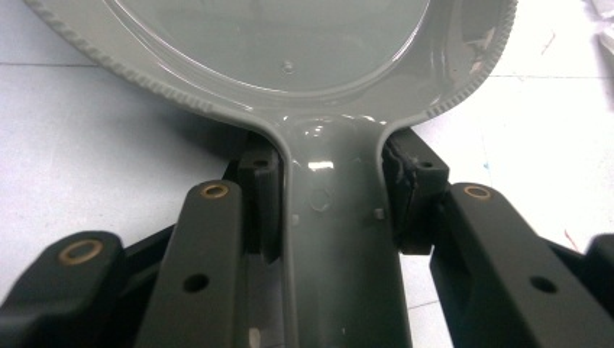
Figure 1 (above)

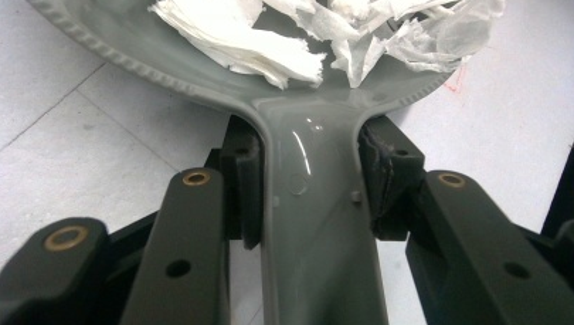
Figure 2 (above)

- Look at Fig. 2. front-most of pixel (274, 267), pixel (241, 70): Pixel (274, 267).
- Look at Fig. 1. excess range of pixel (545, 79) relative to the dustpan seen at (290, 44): 1.7in.
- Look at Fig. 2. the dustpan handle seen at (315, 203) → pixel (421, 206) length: 1.1in.
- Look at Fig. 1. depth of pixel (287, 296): 3.2in.
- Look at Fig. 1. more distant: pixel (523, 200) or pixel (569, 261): Pixel (523, 200).
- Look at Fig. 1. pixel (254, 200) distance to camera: 3.3in.
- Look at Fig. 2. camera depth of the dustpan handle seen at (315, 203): 3.5in.
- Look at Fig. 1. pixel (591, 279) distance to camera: 2.5in.
